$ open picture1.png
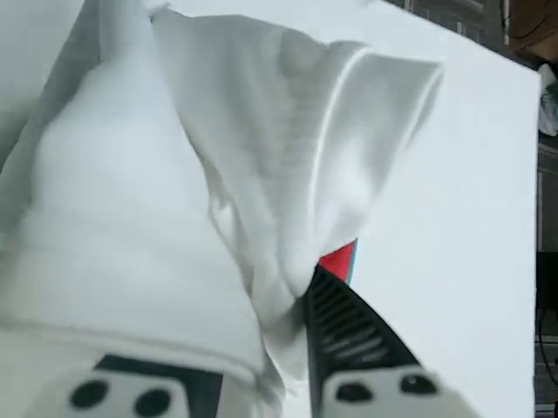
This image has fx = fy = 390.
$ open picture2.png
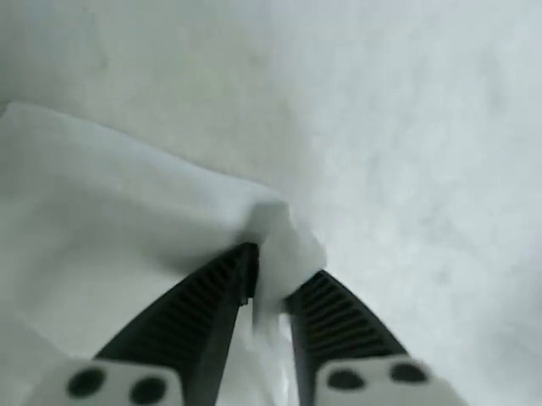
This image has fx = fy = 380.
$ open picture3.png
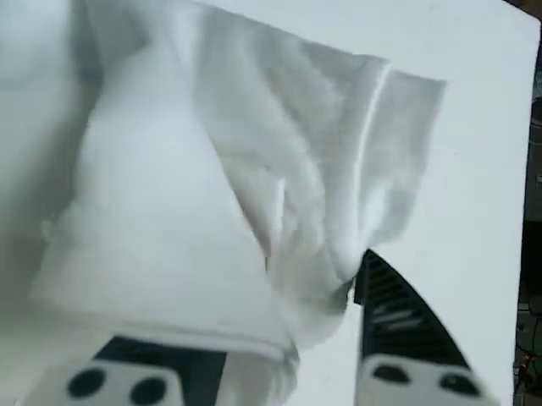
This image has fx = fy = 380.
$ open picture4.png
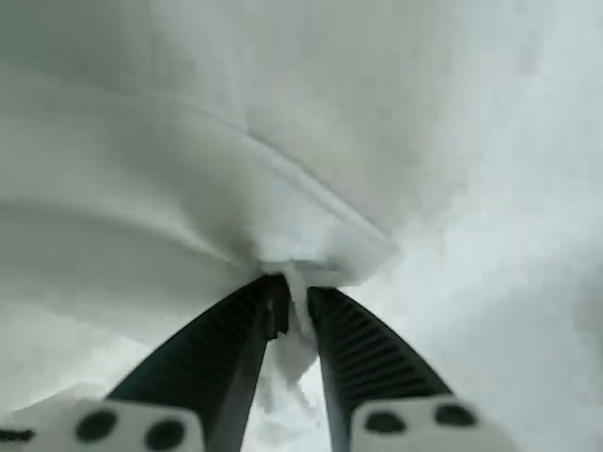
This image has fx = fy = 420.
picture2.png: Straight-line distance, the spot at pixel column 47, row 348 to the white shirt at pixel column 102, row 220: 7 centimeters.
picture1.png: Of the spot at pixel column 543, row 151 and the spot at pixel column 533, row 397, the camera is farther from the spot at pixel column 543, row 151.
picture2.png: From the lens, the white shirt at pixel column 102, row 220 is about 12 centimeters away.
